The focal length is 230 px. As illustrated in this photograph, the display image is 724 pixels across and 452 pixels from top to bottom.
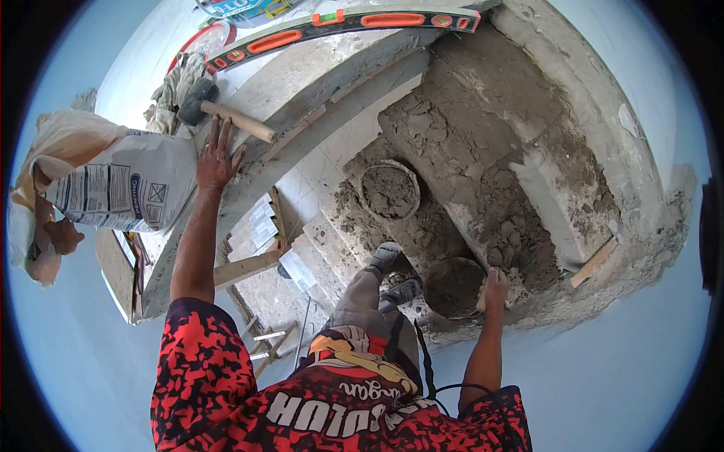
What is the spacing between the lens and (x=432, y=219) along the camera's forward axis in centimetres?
97.6

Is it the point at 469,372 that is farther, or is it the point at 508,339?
the point at 508,339

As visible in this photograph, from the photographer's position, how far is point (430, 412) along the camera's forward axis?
0.727 feet

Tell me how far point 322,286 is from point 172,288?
171.2cm

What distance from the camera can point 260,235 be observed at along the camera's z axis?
2.724 m

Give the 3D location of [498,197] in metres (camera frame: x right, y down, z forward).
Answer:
(0.476, -0.134, 0.705)

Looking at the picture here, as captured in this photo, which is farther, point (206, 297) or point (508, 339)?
point (508, 339)

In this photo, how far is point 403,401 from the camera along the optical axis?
1.023 feet

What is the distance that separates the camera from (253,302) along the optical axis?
2.620 m

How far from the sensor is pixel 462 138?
690 mm

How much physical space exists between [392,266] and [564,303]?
92.3 cm

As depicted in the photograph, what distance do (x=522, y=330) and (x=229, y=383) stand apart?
773mm

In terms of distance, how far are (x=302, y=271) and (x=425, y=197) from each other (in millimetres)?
1521

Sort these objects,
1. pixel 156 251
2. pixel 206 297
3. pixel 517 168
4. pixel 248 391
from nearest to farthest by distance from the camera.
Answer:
pixel 248 391 < pixel 206 297 < pixel 156 251 < pixel 517 168

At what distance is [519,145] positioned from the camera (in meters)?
0.532

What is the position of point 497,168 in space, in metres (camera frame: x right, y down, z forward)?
(0.468, -0.231, 0.683)

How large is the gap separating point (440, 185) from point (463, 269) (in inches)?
12.56

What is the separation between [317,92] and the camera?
0.419 metres

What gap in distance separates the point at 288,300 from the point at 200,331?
2.461 metres

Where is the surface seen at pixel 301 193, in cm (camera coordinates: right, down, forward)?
(-96.0, -67.2, 355.1)

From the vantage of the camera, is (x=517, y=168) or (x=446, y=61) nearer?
(x=446, y=61)

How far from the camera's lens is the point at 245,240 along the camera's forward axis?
9.732 feet

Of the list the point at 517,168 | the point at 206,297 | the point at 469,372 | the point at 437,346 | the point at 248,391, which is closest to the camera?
the point at 248,391
